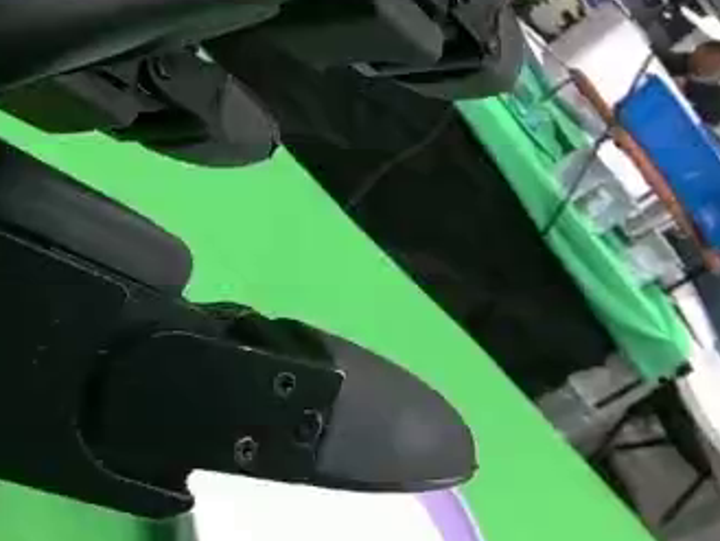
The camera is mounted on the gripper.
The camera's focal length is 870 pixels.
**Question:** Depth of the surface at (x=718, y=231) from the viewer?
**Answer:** Roughly 44.5 in

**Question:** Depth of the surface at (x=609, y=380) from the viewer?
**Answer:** Roughly 43.6 in

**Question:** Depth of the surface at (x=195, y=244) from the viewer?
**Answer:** Roughly 16.5 in

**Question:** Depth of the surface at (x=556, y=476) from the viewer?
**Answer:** Roughly 26.2 in

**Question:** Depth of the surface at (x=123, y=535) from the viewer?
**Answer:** Roughly 10.7 in

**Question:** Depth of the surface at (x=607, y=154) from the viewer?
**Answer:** Roughly 41.4 in

